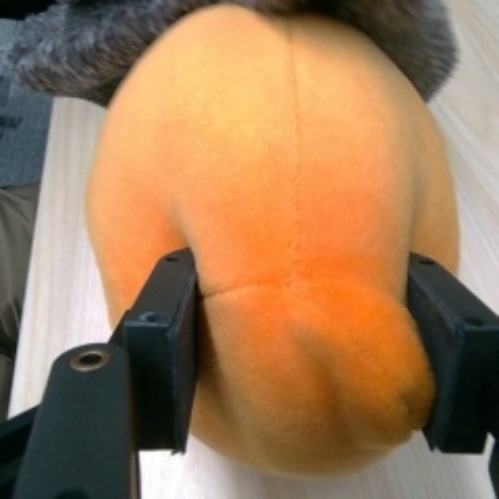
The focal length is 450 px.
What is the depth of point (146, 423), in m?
0.074
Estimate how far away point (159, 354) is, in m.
0.070
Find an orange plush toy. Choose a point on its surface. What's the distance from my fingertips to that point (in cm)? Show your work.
Where the fingertips would meet: pixel (285, 276), depth ≈ 11.2 cm
Orange plush toy: pixel (277, 208), depth ≈ 8.2 cm
Forward = object depth − fingertip depth = 8.2 − 11.2 = -3.0 cm
Right of the fingertips ≈ -0.4 cm
Down from the fingertips ≈ -1.4 cm
Straight-line distance = √(forward² + right² + down²) = √((-3.0)² + (-0.4)² + (-1.4)²) = 3.3 cm
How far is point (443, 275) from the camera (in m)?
0.090
